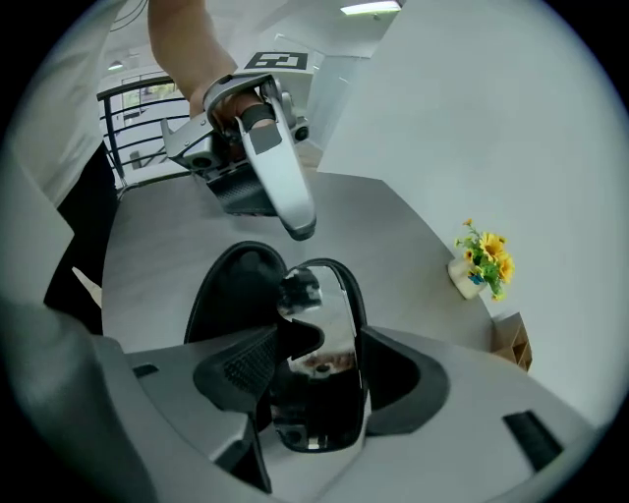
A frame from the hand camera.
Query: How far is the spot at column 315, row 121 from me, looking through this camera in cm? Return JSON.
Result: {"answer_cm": 290.1}
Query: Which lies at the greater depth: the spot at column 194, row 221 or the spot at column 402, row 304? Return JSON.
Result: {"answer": "spot at column 402, row 304"}
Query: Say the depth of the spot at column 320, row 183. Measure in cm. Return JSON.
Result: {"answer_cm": 34.9}
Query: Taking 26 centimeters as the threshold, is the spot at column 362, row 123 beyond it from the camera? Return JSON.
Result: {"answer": true}
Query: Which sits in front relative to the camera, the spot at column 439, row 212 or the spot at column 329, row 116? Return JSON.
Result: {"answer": "spot at column 439, row 212"}
